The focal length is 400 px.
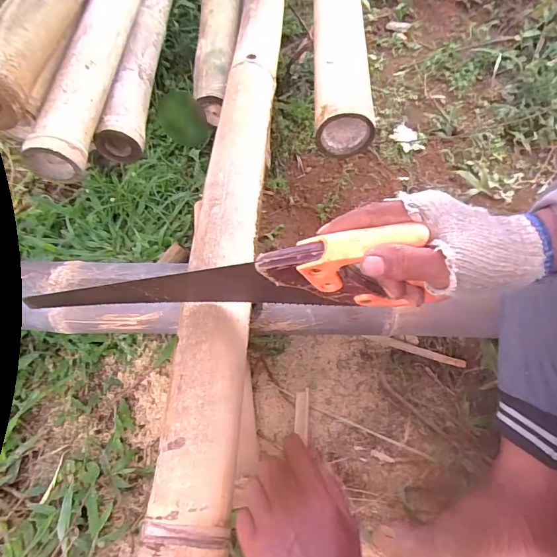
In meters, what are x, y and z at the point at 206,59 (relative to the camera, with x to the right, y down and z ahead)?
(-0.130, -0.398, 0.734)

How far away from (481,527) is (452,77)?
35.43 inches

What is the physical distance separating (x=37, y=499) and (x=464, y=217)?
0.62 meters

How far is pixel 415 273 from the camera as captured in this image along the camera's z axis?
0.29 m

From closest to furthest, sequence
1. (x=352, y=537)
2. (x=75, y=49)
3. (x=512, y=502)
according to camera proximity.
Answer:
(x=352, y=537) < (x=512, y=502) < (x=75, y=49)

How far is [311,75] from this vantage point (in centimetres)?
94.7

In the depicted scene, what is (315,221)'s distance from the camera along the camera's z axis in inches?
29.58

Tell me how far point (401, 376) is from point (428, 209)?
0.35m

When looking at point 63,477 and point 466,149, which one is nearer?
point 63,477

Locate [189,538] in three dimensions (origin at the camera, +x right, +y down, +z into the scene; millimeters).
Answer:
(-75, 219, 341)

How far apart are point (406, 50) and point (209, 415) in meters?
1.01

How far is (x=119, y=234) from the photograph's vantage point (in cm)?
74.4

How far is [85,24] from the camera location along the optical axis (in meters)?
0.66

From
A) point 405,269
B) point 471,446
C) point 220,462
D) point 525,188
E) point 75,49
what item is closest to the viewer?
point 405,269

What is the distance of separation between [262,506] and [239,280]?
0.647 feet

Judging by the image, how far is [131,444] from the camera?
579 mm

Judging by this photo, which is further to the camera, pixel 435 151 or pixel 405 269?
pixel 435 151

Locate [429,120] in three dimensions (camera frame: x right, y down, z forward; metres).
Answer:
(0.321, -0.336, 0.859)

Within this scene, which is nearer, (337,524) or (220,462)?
(337,524)

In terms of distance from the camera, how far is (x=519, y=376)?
17.74 inches

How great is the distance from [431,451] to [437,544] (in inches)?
4.86

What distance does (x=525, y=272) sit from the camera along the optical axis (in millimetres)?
295

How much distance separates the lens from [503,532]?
42.3cm
